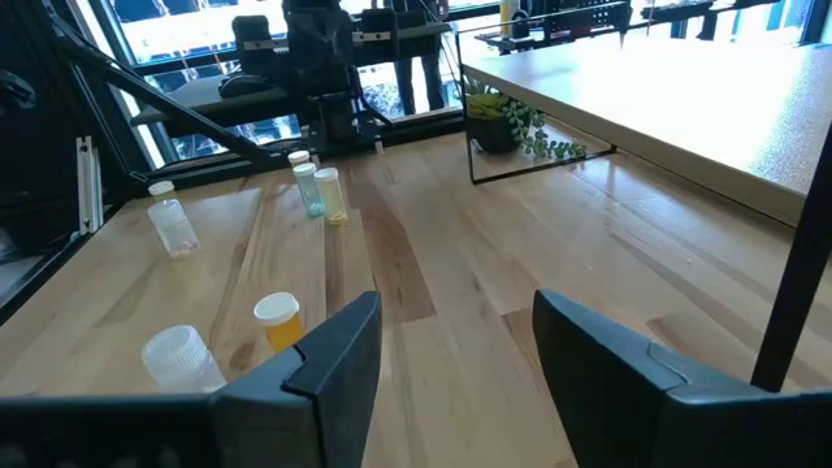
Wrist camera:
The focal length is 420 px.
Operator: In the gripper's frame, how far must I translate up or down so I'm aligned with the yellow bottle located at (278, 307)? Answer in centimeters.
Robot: down 8
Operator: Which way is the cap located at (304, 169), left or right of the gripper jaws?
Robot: left
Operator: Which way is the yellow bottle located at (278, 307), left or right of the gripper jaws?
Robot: left
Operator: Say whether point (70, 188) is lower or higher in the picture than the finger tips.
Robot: higher
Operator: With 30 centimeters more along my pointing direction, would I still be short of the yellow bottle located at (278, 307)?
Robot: no
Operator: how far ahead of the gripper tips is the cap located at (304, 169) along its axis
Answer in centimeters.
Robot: 39
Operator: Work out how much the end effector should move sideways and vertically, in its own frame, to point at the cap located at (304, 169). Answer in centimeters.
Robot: left 15 / down 5
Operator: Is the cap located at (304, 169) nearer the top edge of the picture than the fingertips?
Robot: yes
